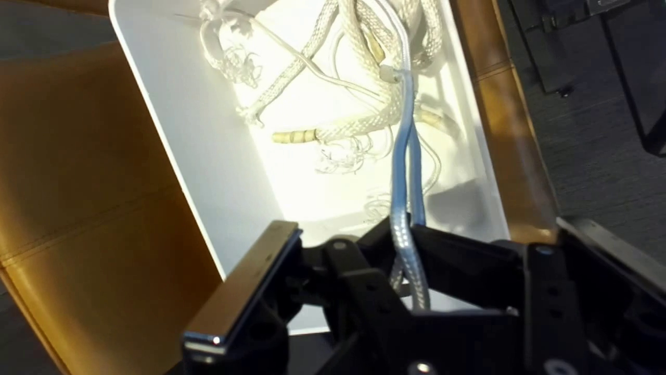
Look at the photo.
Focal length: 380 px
Query: Taking depth into account, what's the distance between pixel (276, 339) and pixel (604, 207) in millimeters?
Result: 1341 mm
Query: Depth to pixel (74, 131), please. Give it in millimeters.
Result: 410 mm
Query: How much farther away does pixel (599, 79) sit than pixel (202, 262) in millimeters?
Result: 529 mm
Query: If you measured from the camera, would pixel (102, 51) or pixel (604, 207) be closer?
Result: Pixel (102, 51)
Query: Please tell me the depth of pixel (555, 154) as seen from the camera. Give it in millimeters.
Result: 1127 mm
Query: What's the straight distance from pixel (102, 51) over to pixel (74, 131) in millimeters?
Result: 105 mm
Query: How far back from the lens is pixel (276, 339) in millimeters?
Result: 88 mm
